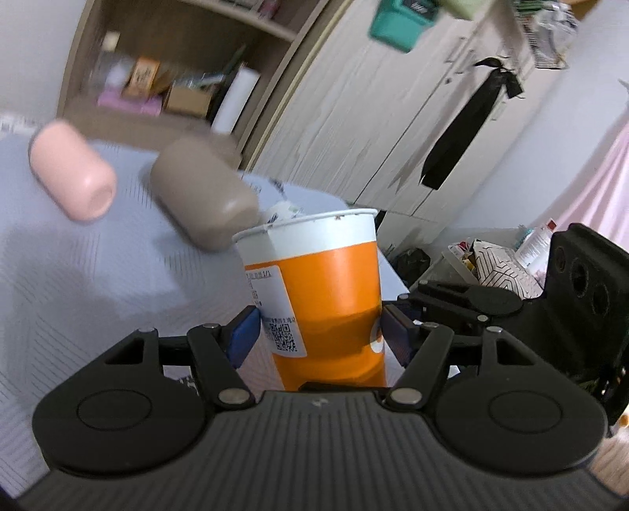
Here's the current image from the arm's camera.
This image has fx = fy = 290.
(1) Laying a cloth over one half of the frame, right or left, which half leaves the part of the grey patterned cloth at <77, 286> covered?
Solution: left
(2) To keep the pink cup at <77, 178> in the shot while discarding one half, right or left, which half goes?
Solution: right
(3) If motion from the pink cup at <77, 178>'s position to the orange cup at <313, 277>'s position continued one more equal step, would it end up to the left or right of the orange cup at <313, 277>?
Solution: right
